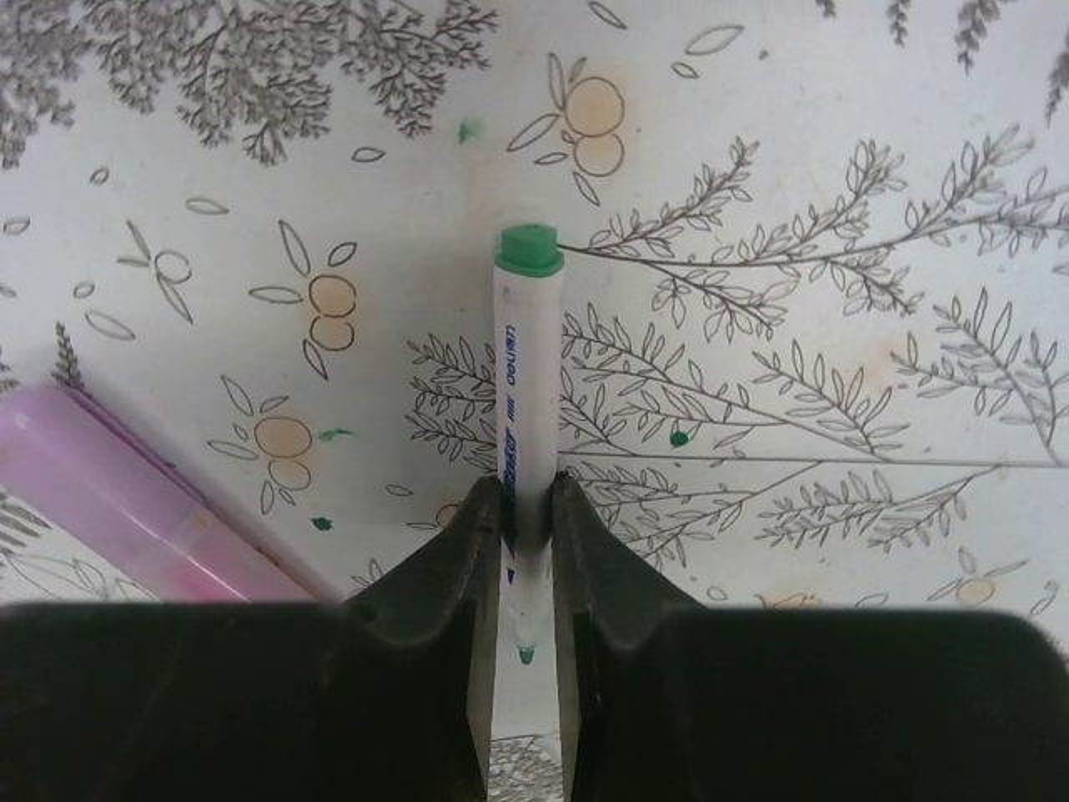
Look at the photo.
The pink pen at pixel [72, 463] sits 0.130 m from the camera.
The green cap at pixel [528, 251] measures 0.011 m across.
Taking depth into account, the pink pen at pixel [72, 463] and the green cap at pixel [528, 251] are 0.101 m apart.
